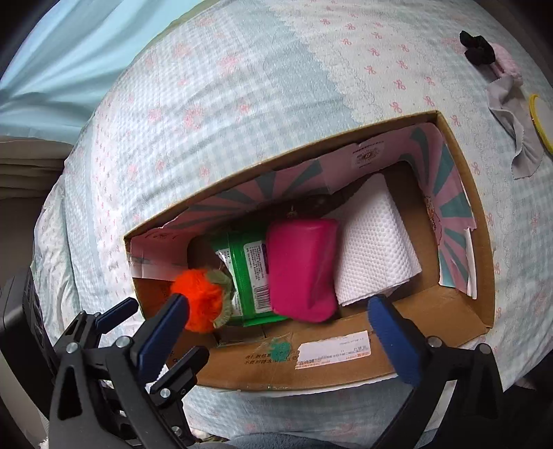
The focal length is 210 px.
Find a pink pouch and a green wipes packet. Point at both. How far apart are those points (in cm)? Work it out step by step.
Pink pouch: at (300, 247), depth ≈ 18.6 cm
Green wipes packet: at (242, 251), depth ≈ 21.3 cm
Difference in the image plane ≈ 5.6 cm
Depth difference = 21.3 - 18.6 = 2.7 cm
Straight-line distance = √(difference in the image plane² + depth difference²) = √(5.6² + 2.7²) = 6.2 cm
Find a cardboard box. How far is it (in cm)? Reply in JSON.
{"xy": [444, 312], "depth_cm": 13.1}
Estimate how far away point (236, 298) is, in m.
0.209
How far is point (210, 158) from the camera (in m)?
0.262
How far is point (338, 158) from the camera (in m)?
0.136
